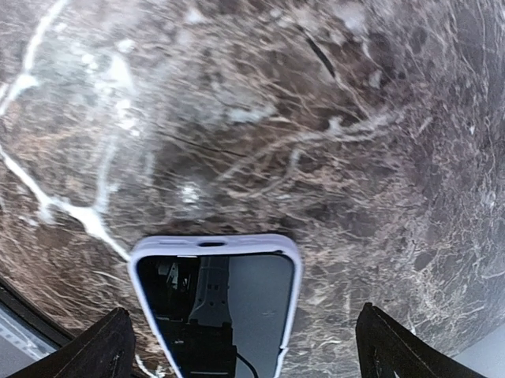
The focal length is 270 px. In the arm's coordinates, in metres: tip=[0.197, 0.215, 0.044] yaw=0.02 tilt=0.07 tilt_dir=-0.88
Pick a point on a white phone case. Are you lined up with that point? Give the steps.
White phone case: at (237, 244)
Spot straight below the gripper: (243, 272)
Error right in the image ~ -0.002 m
Error up in the image ~ 0.017 m
Image right, in the arm's axes = (cos(yaw), sin(yaw)) = (cos(0.02), sin(0.02)) = (1.000, 0.020)
Image up, in the arm's axes = (-sin(yaw), cos(yaw)) = (-0.020, 1.000)
Move = error right * image right + error up * image up = -0.002 * (1.000, 0.020) + 0.017 * (-0.020, 1.000) = (-0.002, 0.017) m
Goal = tip + move = (0.197, 0.215) + (-0.002, 0.017) = (0.195, 0.232) m
Distance to move = sqrt((-0.002)**2 + 0.017**2) = 0.017 m
Lined up (within 0.02 m)? 0.017 < 0.02, so yes
